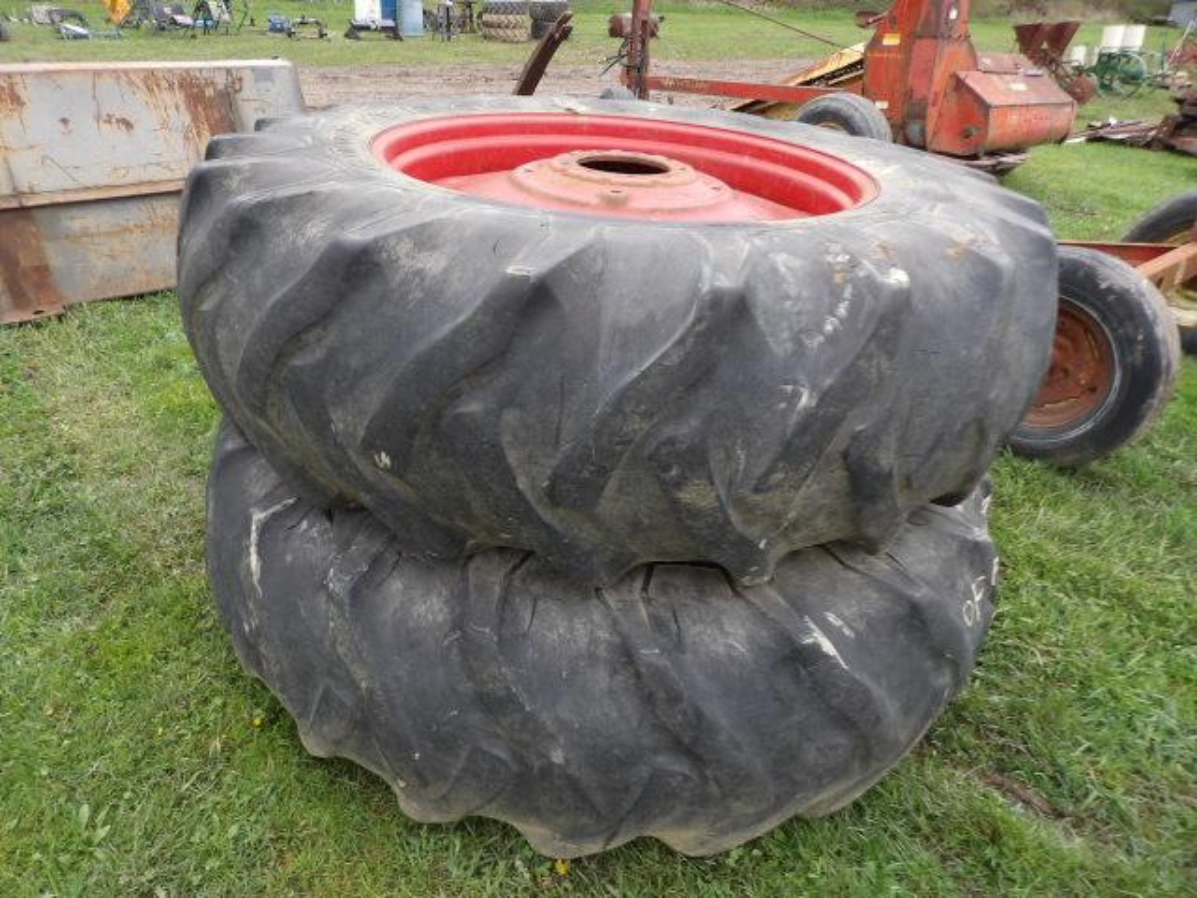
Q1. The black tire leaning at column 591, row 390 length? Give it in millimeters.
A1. 1392 mm

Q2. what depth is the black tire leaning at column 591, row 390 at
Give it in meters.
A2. 1.873 m

